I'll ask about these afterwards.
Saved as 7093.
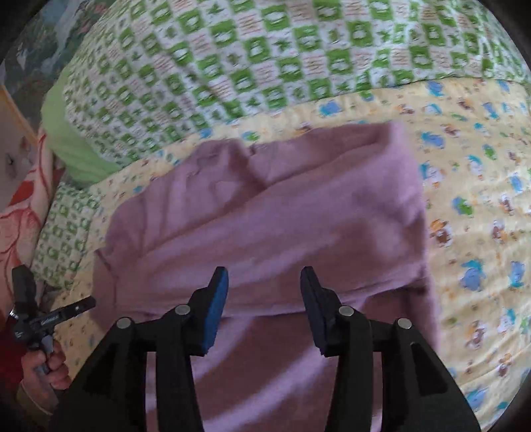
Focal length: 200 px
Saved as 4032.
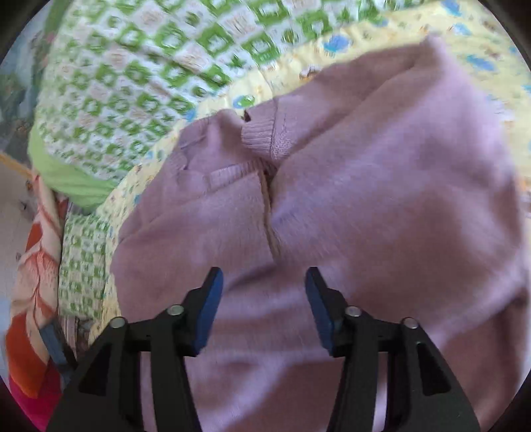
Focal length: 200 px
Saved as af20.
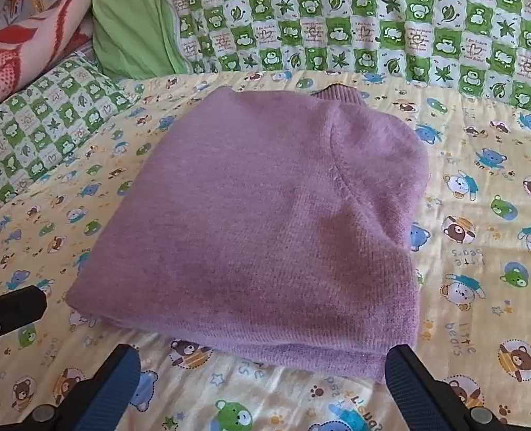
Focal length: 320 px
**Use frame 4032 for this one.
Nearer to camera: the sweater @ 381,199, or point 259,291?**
The sweater @ 381,199

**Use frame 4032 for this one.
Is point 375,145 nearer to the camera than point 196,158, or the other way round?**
Point 375,145

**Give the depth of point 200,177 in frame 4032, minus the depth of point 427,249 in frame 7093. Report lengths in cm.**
7.3 cm

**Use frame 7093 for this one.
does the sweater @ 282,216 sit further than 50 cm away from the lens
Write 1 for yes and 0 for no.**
0

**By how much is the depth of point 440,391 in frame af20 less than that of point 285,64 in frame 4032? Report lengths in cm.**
12.6 cm

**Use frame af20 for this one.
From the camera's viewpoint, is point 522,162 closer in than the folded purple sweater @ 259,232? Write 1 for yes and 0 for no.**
0

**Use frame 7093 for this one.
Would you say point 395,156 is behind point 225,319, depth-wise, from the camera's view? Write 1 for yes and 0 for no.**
0

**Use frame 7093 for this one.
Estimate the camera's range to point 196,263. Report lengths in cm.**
24.1 cm

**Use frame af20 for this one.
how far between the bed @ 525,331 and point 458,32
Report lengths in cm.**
37.0 cm

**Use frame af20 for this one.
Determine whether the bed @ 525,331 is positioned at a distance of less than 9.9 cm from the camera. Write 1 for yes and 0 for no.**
0

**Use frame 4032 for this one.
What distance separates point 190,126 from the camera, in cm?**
22.6 cm

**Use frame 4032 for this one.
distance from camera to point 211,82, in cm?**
24.1 cm

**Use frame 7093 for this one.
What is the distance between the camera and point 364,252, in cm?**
16.7 cm

